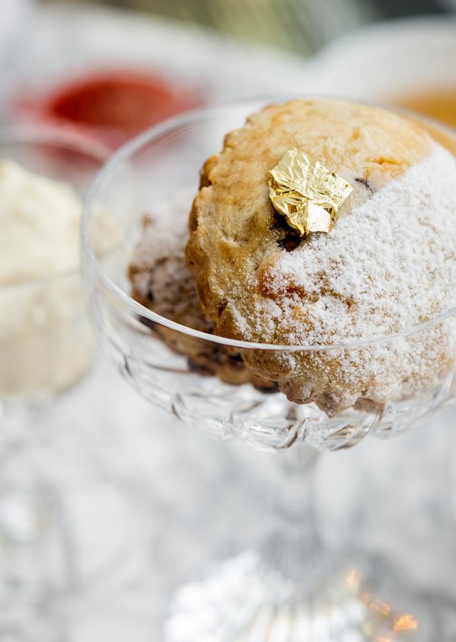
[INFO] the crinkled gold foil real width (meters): 0.018
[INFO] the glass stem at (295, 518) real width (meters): 0.012
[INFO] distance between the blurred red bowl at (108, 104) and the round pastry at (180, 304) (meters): 0.216
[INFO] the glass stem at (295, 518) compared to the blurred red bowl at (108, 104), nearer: glass stem
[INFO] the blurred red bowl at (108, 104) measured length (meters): 0.077
